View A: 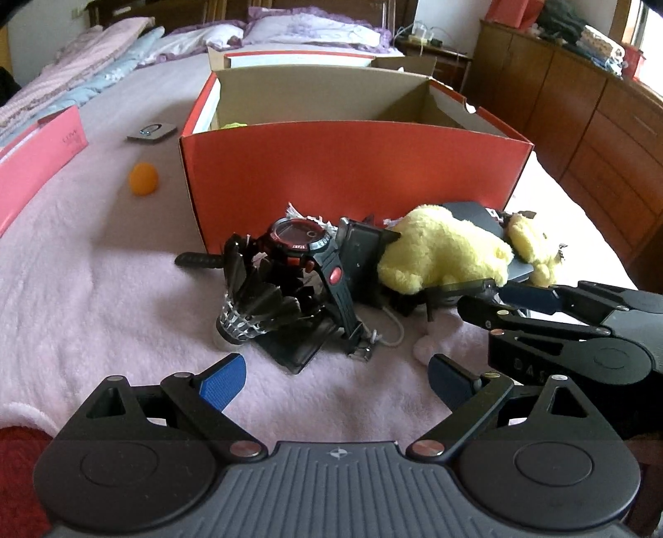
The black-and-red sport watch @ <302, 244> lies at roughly 18.3 centimetres from the camera.
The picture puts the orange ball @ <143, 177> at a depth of 30.3 centimetres.
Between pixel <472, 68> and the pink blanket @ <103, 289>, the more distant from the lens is pixel <472, 68>.
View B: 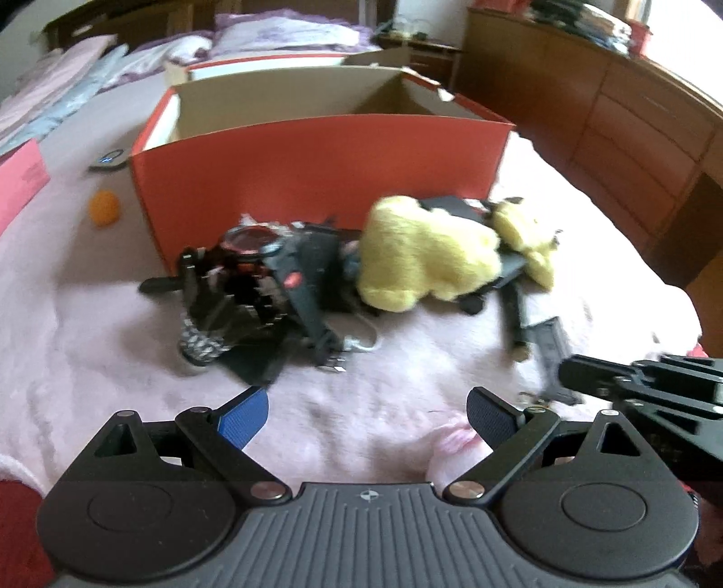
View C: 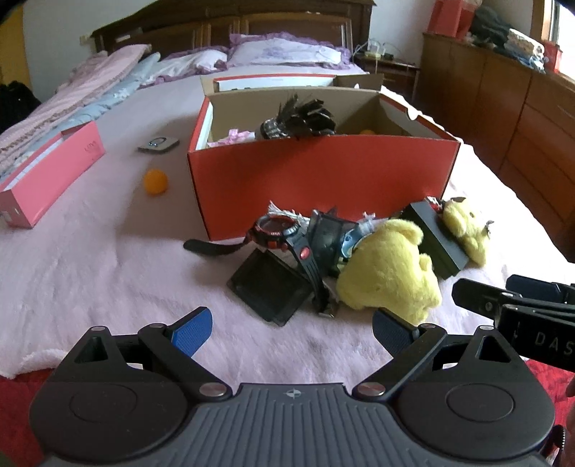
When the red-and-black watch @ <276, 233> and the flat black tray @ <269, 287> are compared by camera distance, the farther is the flat black tray.
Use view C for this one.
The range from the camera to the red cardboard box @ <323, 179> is 28.8 centimetres.
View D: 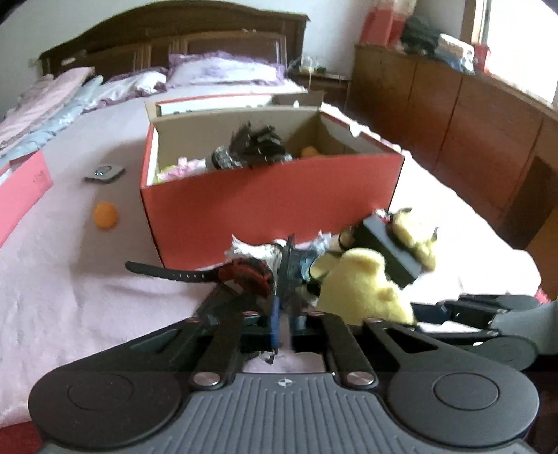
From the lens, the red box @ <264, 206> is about 28.3 centimetres away.
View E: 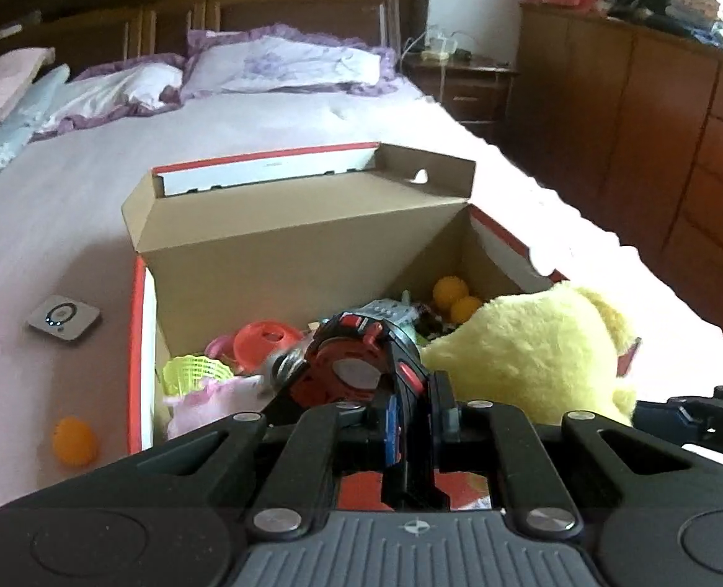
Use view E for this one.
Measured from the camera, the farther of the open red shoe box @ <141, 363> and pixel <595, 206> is pixel <595, 206>.
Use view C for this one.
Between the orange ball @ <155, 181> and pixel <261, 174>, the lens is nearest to pixel <261, 174>.
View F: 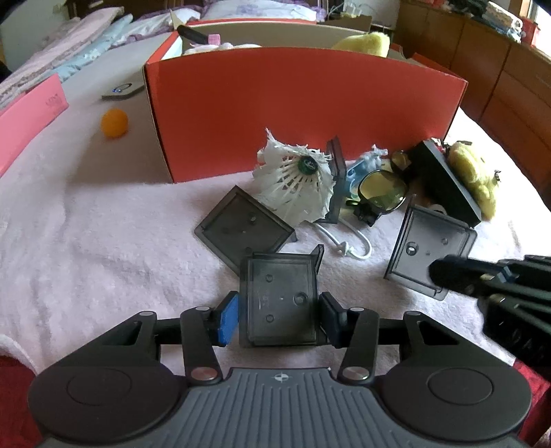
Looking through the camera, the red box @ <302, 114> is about 20.7 centimetres away.
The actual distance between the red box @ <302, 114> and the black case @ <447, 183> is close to 14.7 centimetres.
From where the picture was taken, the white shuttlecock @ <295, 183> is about 17.9 centimetres away.
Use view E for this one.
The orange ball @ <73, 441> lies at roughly 31.2 centimetres from the camera.
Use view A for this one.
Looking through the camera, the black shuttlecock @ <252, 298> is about 18.1 centimetres away.
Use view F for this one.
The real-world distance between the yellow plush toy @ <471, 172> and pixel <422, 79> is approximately 10.7 centimetres.
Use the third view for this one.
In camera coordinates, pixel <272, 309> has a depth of 25.0 centimetres.
